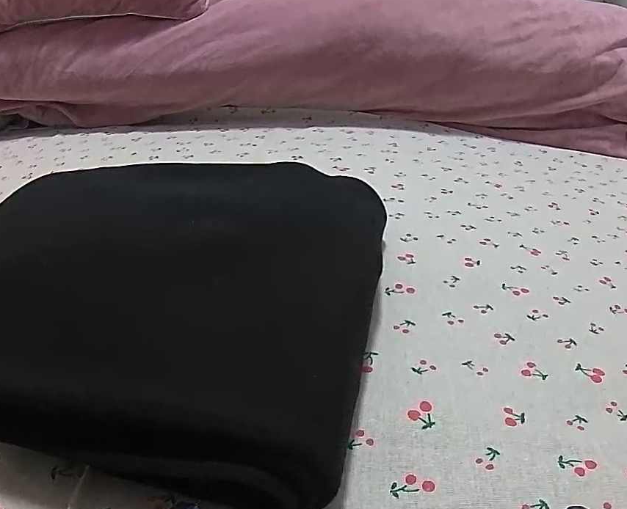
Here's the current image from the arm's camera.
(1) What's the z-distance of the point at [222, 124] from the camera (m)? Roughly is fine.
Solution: It's about 0.69 m away.
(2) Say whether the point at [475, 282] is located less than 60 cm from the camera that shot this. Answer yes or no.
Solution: yes
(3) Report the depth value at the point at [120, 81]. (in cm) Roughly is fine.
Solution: I'd say 65 cm.
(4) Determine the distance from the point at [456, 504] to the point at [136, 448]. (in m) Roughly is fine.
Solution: Around 0.13 m.
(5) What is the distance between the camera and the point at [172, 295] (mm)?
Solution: I'd estimate 251 mm.
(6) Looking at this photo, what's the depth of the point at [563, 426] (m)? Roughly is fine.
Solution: It's roughly 0.25 m from the lens.
